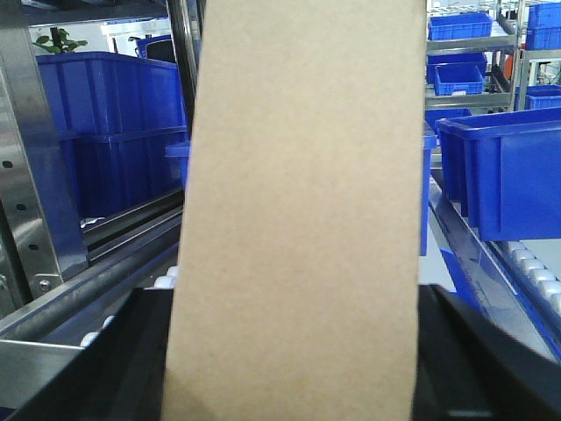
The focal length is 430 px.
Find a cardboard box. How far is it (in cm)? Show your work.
Position in the image: (298, 203)
Edge pixels: (185, 207), (419, 214)
Size in the image = √((419 - 185)² + (214 - 207)²) = 234 px
Actual size ≈ 4.5 cm
Distance from the camera = focal length · actual size / size in the image = 430 · 4.5 / 234 = 8.3 cm
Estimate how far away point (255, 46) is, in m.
0.088
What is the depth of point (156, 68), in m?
0.945
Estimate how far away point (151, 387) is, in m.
0.072
